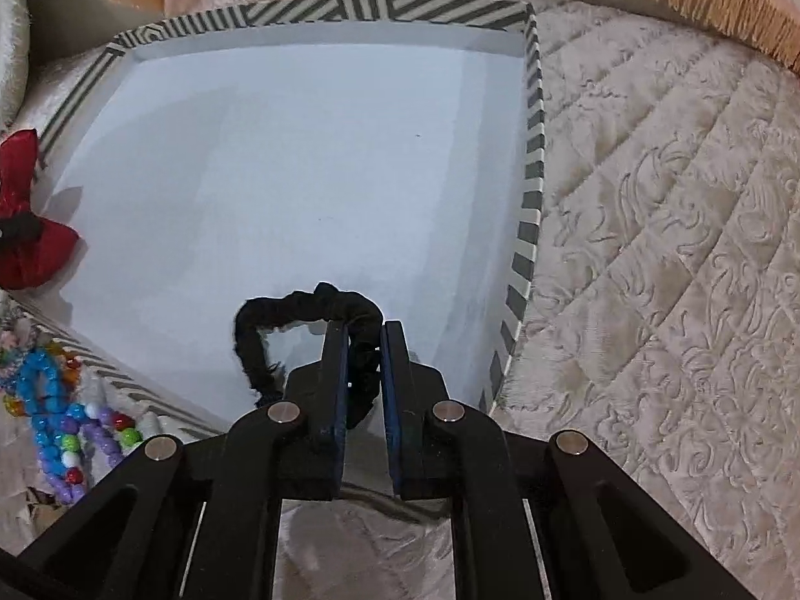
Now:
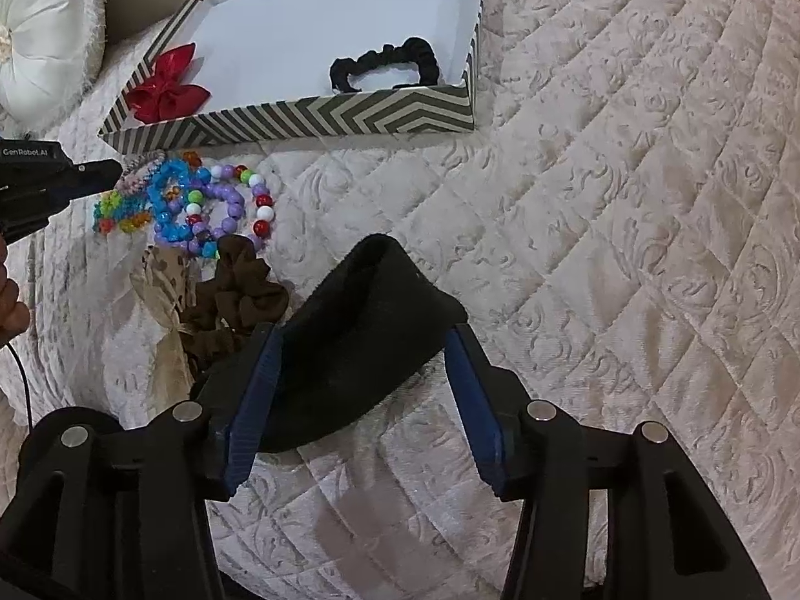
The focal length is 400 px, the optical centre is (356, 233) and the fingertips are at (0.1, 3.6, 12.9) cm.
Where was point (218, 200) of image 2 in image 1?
[99, 446]
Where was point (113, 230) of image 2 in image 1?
out of view
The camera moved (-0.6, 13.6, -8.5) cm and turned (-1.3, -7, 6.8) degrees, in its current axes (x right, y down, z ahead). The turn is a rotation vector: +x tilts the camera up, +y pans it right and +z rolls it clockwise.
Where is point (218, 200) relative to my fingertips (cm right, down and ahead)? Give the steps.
Same point in image 1: (99, 446)
Lens distortion: too large to triangulate
Depth by eye: about 25.0 cm
Right of the camera: about -9.0 cm
Down from the camera: about -2.2 cm
From the fingertips = (right, down, depth) - fingertips = (-9.0, -2.2, 25.0) - (0.1, 3.6, 12.9) = (-9.1, -5.8, 12.1) cm
Between the fingers? no
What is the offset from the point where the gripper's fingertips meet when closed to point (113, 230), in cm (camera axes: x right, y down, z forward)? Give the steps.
Same point in image 1: out of view, so can't triangulate
Depth by eye: about 29.1 cm
Right of the camera: about -20.4 cm
Down from the camera: about -0.3 cm
From the fingertips = (right, down, depth) - fingertips = (-20.4, -0.3, 29.1) - (0.1, 3.6, 12.9) = (-20.5, -3.9, 16.2) cm
Between the fingers? no
